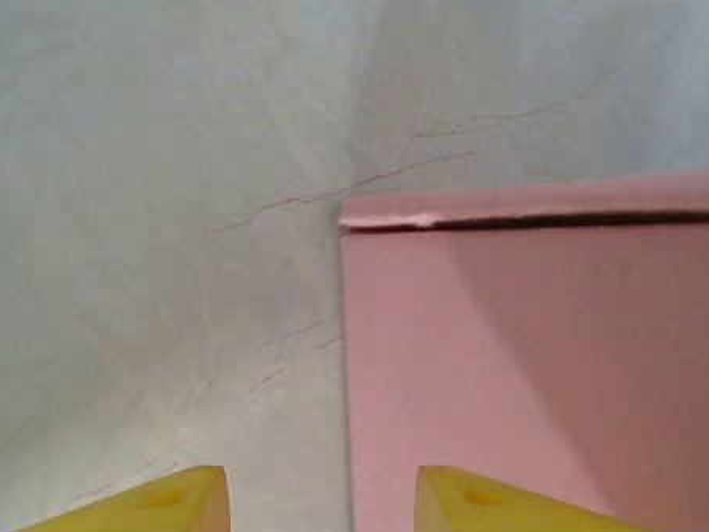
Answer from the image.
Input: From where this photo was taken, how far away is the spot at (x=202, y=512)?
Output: around 7.4 cm
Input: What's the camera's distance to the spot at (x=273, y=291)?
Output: around 12.8 cm
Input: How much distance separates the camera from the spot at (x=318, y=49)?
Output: around 13.3 cm
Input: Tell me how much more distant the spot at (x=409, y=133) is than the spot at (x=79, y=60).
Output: around 4.4 cm
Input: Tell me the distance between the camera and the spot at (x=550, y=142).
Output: around 17.8 cm
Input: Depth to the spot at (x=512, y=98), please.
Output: around 16.9 cm
